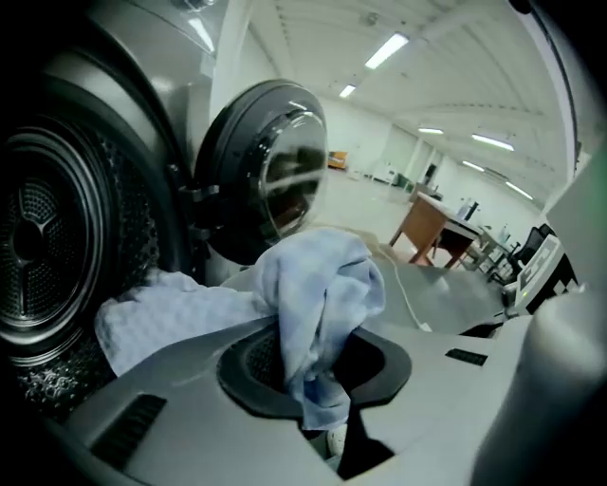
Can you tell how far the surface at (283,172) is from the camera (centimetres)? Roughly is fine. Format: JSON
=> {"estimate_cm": 27}
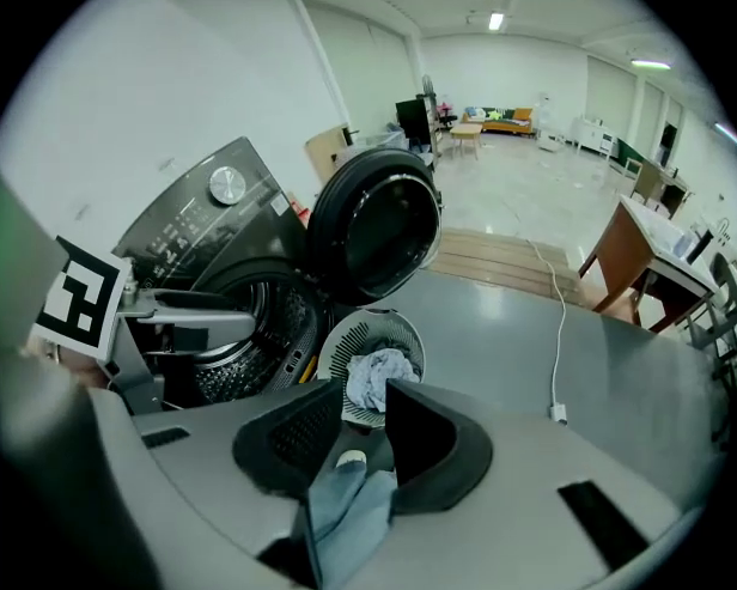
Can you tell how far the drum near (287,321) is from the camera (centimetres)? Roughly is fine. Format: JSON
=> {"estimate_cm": 65}
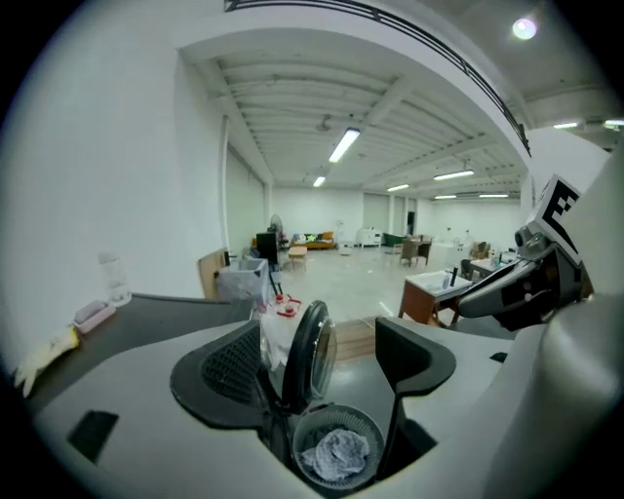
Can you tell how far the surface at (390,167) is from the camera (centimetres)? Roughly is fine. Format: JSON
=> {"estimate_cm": 352}
